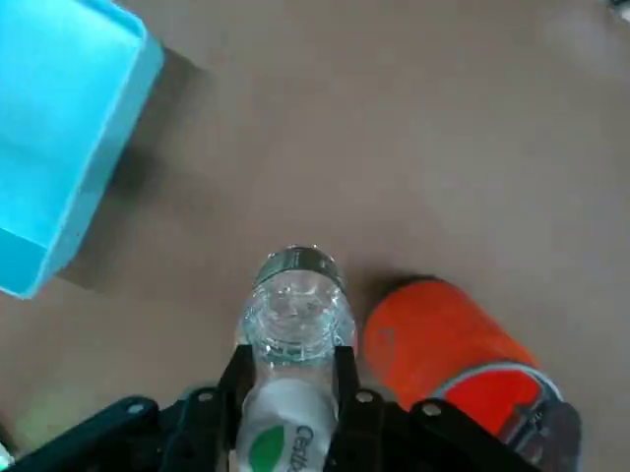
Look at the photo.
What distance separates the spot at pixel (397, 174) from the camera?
around 519 mm

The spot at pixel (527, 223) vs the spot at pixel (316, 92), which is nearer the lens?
the spot at pixel (316, 92)

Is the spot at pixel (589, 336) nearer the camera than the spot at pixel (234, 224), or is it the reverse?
the spot at pixel (234, 224)

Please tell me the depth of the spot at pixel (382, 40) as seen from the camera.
around 469 mm

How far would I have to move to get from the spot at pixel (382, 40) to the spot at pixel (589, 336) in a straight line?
around 569 mm

